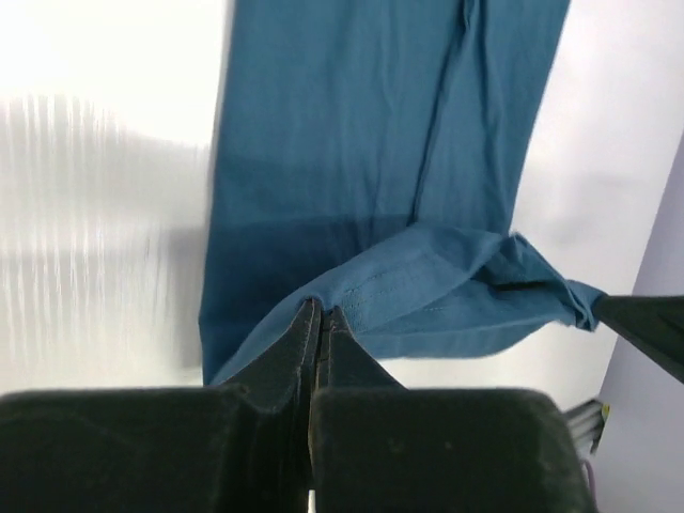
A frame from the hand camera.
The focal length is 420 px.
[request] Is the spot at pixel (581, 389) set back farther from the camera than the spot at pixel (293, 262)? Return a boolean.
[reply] True
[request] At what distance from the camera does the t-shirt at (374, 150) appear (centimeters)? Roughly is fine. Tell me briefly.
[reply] The depth is 25 centimeters.
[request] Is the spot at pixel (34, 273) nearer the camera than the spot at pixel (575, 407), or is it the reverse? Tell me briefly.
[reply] The spot at pixel (34, 273).
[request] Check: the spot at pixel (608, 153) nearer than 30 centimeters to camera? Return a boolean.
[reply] False
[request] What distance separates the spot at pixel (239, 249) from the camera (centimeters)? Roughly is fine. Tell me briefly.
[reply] Approximately 22 centimeters.
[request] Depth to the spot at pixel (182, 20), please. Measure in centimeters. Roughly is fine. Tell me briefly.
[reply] I'd say 18 centimeters.
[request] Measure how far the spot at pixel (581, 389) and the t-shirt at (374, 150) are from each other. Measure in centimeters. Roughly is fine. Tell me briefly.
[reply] It's about 54 centimeters.
